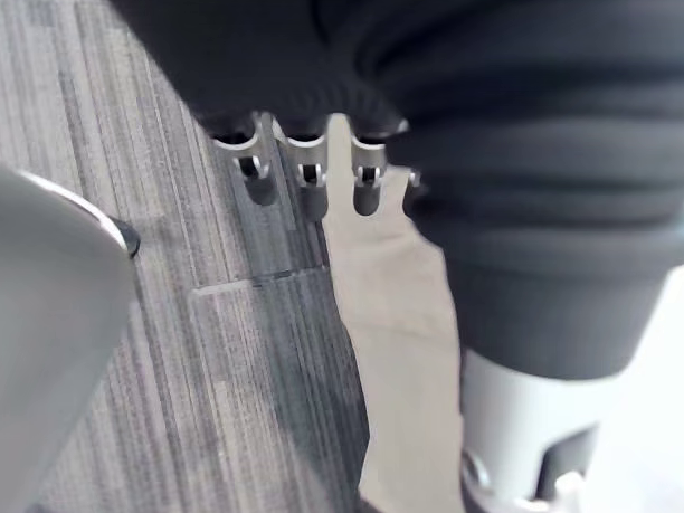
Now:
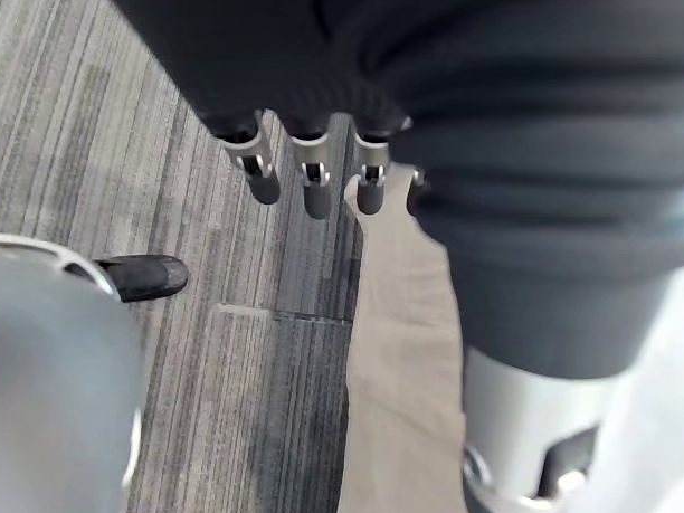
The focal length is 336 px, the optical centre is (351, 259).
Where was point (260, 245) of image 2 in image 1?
[213, 218]
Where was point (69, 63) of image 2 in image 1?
out of view
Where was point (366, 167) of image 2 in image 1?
on the gripper
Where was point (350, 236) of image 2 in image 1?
hidden
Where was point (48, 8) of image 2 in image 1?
out of view
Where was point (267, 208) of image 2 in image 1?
[205, 178]
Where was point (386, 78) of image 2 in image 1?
on the gripper
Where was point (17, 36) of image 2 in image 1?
out of view
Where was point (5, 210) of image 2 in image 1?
out of view
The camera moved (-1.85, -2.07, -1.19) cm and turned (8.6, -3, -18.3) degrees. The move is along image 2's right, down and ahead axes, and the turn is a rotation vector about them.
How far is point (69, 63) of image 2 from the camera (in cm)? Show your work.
Same point in image 1: out of view, so can't triangulate
Estimated depth ≈ 46.5 cm
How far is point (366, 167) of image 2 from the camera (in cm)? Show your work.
Same point in image 1: it moves with the camera, so can't triangulate
Estimated depth ≈ 16.1 cm
